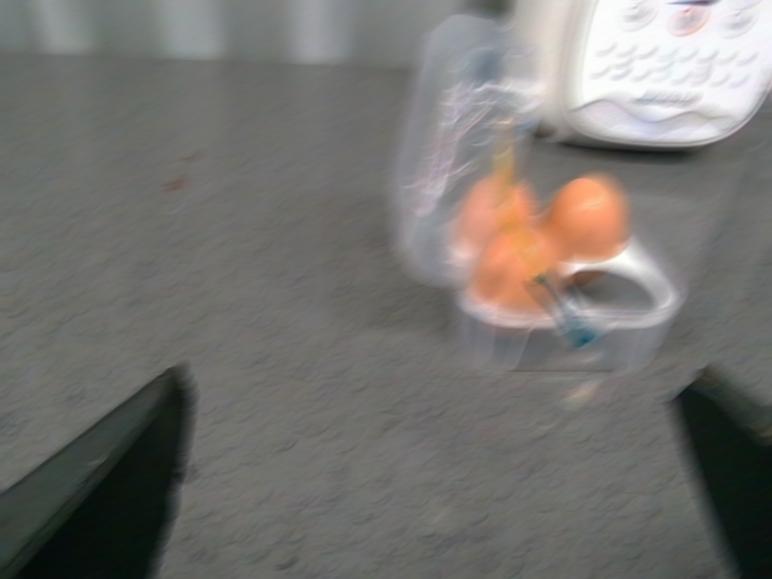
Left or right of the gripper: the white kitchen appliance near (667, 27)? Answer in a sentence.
Relative to the end effector, the white kitchen appliance near (667, 27) falls on the right.

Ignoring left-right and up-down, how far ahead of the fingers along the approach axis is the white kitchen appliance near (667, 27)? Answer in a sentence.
To be level with the white kitchen appliance near (667, 27), the gripper must still advance 376 millimeters.

